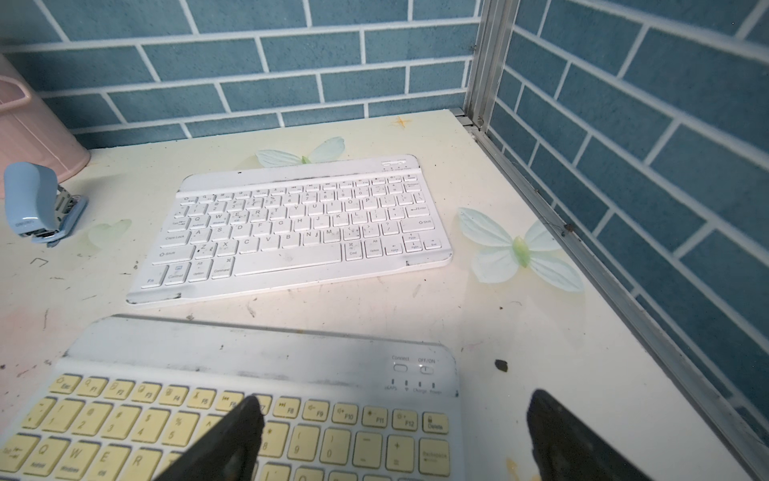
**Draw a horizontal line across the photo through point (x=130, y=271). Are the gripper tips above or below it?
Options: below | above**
below

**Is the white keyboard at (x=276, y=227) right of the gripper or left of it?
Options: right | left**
left

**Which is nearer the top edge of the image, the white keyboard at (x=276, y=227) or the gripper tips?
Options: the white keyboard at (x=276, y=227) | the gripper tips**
the white keyboard at (x=276, y=227)

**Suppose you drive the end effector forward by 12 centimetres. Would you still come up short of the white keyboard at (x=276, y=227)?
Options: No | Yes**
Yes

